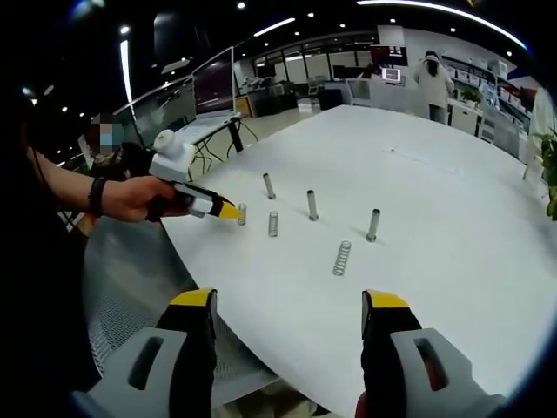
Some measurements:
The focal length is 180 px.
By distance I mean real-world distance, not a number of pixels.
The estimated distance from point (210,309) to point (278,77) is 242.0 inches.
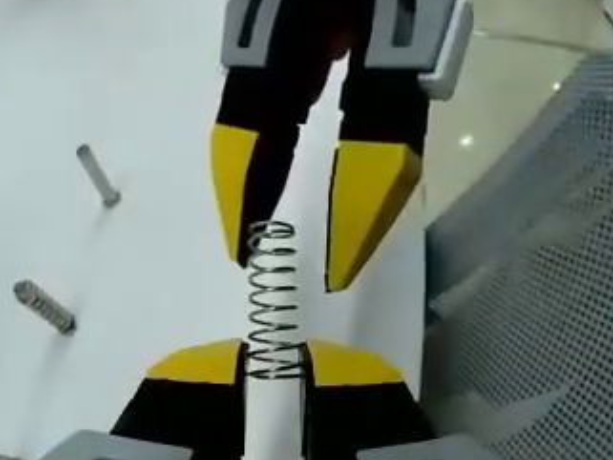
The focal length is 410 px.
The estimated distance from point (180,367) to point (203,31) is 17.6 inches.
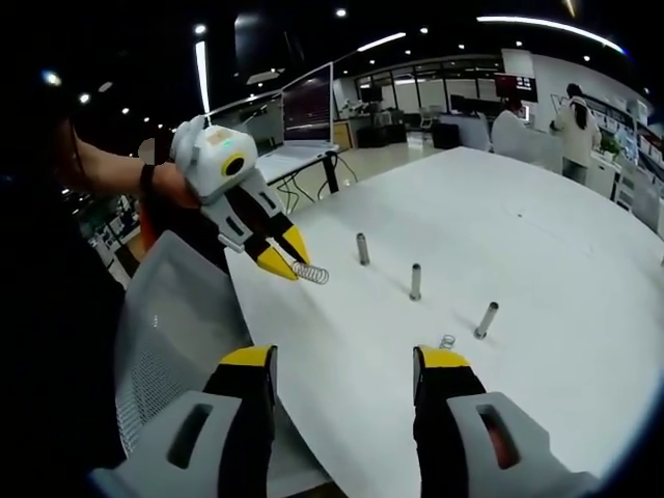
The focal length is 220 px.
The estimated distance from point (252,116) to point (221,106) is 38.9 inches.
